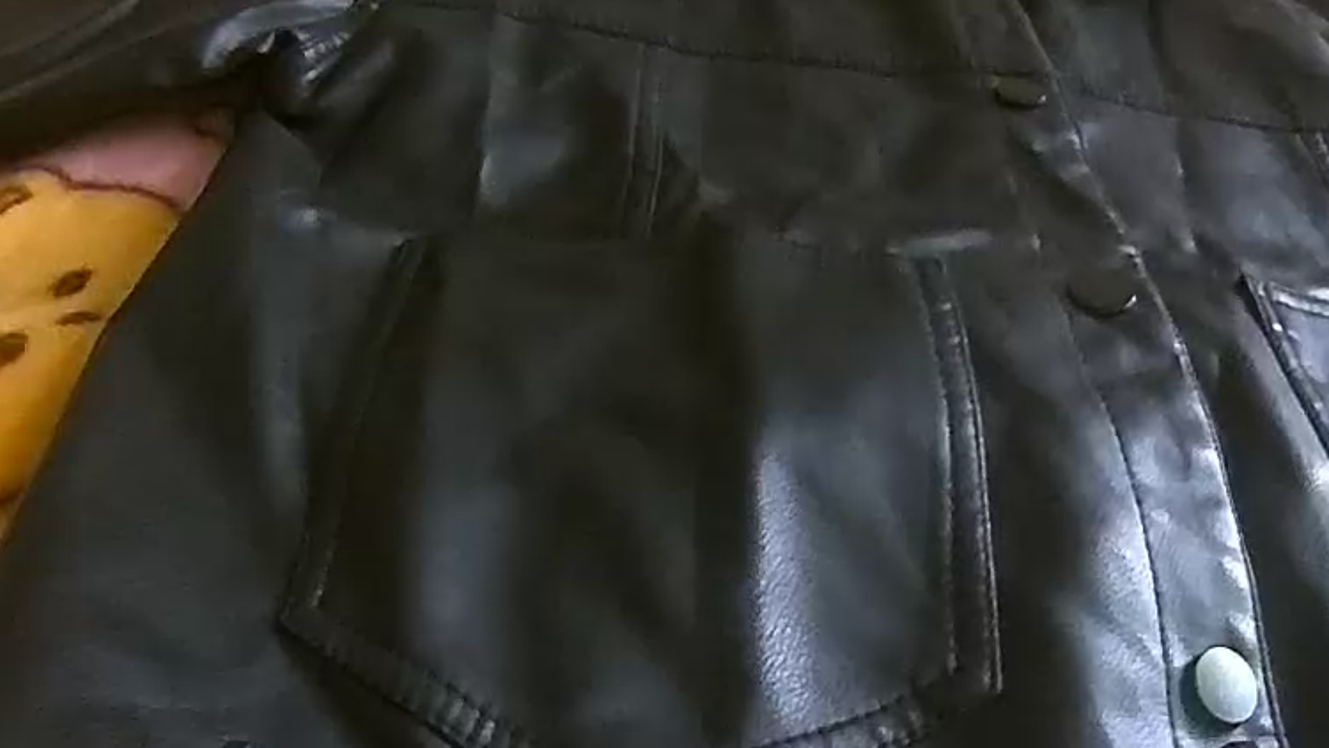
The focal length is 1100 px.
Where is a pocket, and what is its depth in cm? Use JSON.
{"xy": [649, 518], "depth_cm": 20.2}
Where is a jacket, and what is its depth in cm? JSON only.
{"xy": [778, 366], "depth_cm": 23.0}
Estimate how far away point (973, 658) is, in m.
0.192
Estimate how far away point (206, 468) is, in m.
0.192
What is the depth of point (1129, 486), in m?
0.221
